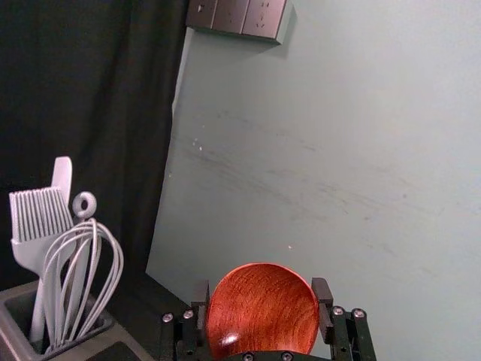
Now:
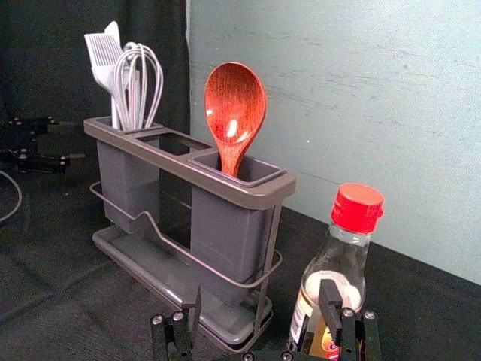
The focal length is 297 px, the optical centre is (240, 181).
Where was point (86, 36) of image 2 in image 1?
[12, 196]
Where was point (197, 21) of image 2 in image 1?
[187, 94]
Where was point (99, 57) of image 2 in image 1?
[27, 227]
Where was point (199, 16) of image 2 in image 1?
[190, 89]
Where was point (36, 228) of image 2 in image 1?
out of view
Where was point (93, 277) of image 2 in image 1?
out of view
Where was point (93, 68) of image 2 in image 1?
[13, 244]
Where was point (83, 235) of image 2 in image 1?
out of view
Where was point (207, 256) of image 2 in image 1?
out of view
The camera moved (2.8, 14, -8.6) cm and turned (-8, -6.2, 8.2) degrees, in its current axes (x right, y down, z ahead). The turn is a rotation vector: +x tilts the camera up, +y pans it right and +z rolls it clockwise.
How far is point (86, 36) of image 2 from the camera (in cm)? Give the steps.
Match in image 1: (12, 196)
Lens distortion: small
Without the rotation = (12, 196) rotated by (8, 6.2, -8.2) degrees = (61, 183)
Disparity in y = 183 - 36 = 147 px
Pixels from centre = 183 - 181 = 2 px
Depth = (focal length * move down - pixels from centre * move ahead) / disparity = (297 * 14 - 2 * (-8.6)) / 147 = (4158 - (-17.2)) / 147 = 4175.2 / 147 = 28.4 cm
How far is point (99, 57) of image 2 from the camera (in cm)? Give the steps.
Match in image 1: (27, 227)
Lens distortion: small
Without the rotation = (27, 227) rotated by (8, 6.2, -8.2) degrees = (80, 209)
Disparity in y = 209 - 57 = 152 px
Pixels from centre = 209 - 181 = 28 px
Depth = (focal length * move down - pixels from centre * move ahead) / disparity = (297 * 14 - 28 * (-8.6)) / 152 = (4158 - (-240.8)) / 152 = 4398.8 / 152 = 28.9 cm
